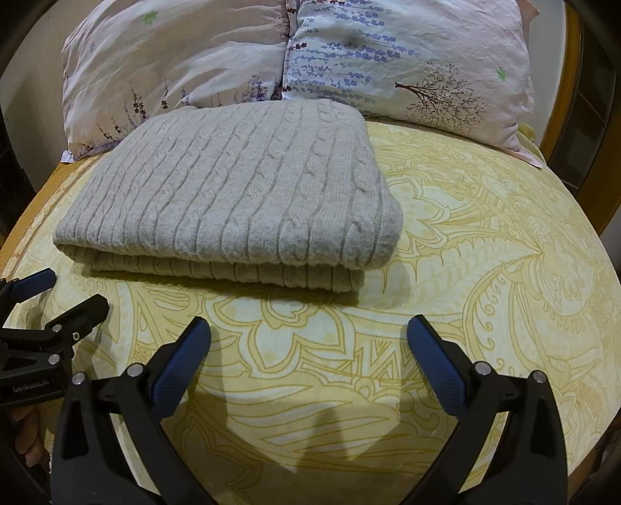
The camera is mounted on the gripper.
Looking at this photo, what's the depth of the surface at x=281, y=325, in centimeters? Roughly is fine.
It's 11 cm away.

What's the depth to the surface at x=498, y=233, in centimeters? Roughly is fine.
Close to 15 cm.

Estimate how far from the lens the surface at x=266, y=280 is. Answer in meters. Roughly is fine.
Looks like 0.11 m.

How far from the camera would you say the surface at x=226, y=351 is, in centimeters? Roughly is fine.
The camera is 10 cm from the surface at x=226, y=351.

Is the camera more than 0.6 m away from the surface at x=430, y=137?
nope

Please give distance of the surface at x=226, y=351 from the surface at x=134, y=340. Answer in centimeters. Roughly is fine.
It comes to 6 cm.

